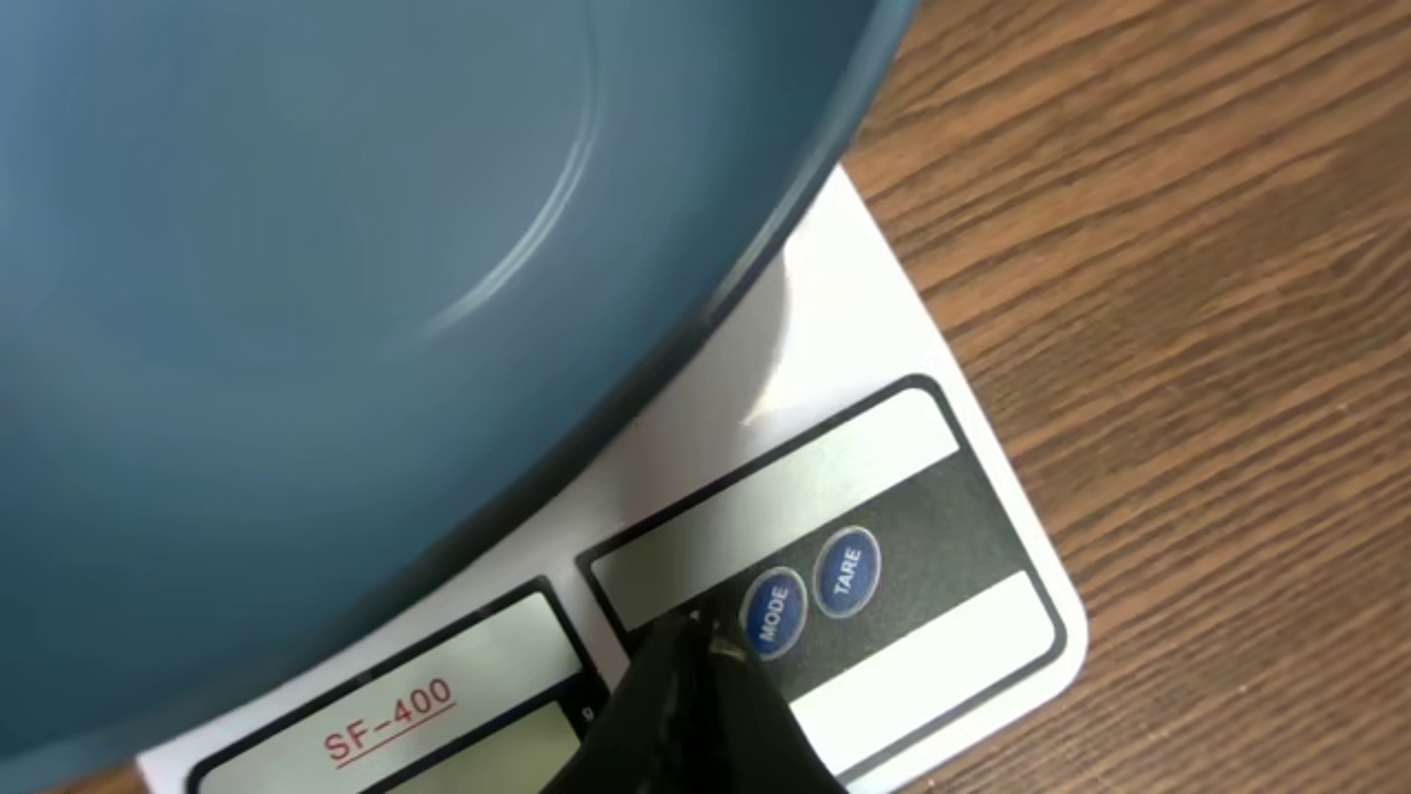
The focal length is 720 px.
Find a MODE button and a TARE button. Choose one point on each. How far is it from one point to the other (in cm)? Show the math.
MODE button: at (770, 612), depth ≈ 12.2 cm
TARE button: at (849, 572), depth ≈ 12.3 cm
Offset in the image plane ≈ 1.5 cm
Depth offset = 12.3 - 12.2 = 0.1 cm
Distance = √(offset in the image plane² + depth offset²) = √(1.5² + 0.1²) = 1.5 cm
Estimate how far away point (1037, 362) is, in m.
0.145
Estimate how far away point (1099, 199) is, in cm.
14.9
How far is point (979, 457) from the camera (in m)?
0.124
